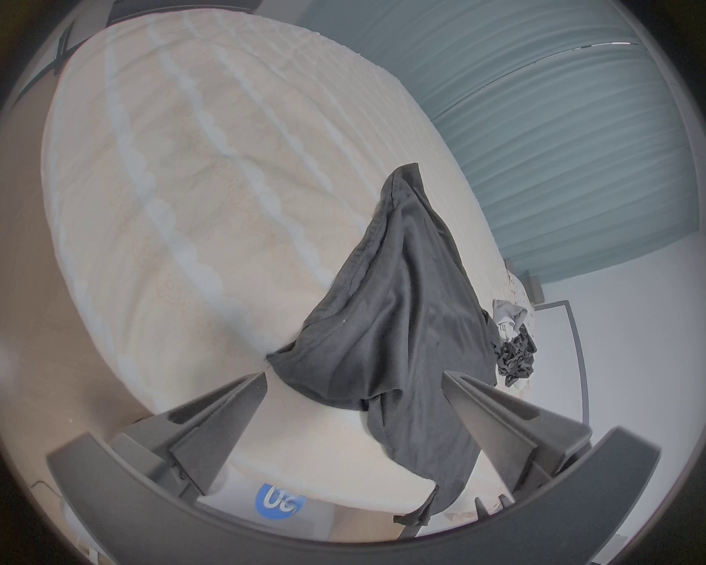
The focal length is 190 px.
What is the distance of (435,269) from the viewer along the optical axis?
0.29 meters

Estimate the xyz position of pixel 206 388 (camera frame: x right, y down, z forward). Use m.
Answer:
(-0.085, 0.063, 0.086)

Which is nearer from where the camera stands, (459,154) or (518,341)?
(518,341)

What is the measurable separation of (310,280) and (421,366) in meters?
0.17

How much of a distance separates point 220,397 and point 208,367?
0.04 meters

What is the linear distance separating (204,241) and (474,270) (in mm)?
588

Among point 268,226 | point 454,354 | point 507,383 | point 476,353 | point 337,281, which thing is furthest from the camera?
point 507,383

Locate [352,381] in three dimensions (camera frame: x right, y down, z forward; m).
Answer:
(0.000, 0.081, 0.145)

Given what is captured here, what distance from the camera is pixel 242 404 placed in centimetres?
6.9

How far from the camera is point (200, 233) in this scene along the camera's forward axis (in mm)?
102

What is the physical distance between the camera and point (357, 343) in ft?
0.51

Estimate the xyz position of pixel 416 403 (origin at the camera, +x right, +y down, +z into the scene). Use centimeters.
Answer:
(7.5, 14.2, 19.3)

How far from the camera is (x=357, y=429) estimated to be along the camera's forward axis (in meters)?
0.14

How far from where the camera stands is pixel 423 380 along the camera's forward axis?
20.9 cm

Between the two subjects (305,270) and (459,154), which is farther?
(459,154)

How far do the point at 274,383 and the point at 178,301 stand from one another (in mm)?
79

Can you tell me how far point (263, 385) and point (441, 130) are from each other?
170.2 centimetres

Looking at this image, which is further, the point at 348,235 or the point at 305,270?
the point at 348,235

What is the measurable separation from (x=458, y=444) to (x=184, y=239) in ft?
1.51

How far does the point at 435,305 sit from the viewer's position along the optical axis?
0.852ft

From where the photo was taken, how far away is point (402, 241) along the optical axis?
23.0cm

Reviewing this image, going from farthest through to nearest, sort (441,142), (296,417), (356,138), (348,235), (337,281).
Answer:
1. (441,142)
2. (356,138)
3. (348,235)
4. (337,281)
5. (296,417)

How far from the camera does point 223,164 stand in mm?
118
